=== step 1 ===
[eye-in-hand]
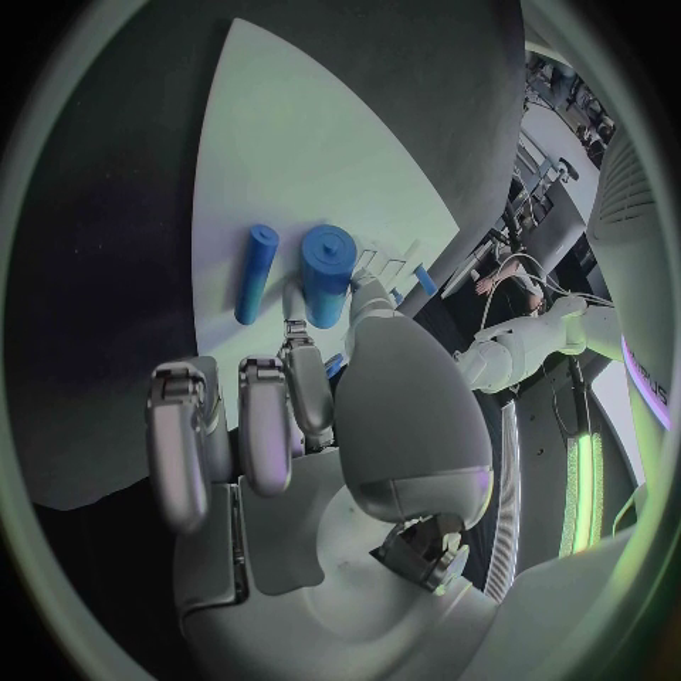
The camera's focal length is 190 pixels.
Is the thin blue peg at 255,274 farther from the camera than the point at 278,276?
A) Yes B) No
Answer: B)
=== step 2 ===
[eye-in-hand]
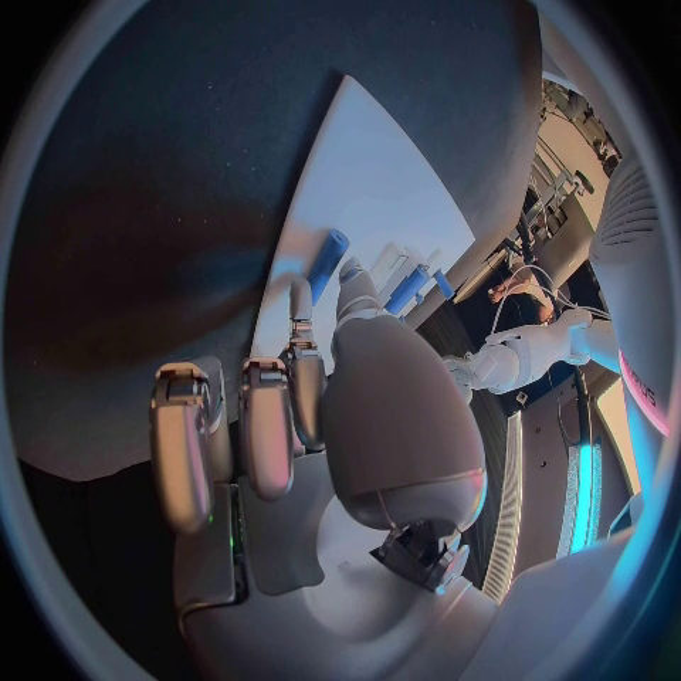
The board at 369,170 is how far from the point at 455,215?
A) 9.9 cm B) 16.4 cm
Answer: B)
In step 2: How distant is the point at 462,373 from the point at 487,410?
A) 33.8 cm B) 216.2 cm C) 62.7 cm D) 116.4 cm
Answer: B)
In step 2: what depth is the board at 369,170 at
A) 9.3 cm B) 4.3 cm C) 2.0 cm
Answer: A)
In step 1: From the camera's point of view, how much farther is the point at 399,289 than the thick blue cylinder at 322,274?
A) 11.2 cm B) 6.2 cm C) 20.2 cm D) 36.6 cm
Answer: C)
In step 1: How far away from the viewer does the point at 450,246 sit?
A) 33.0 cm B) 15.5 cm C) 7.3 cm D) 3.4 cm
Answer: A)
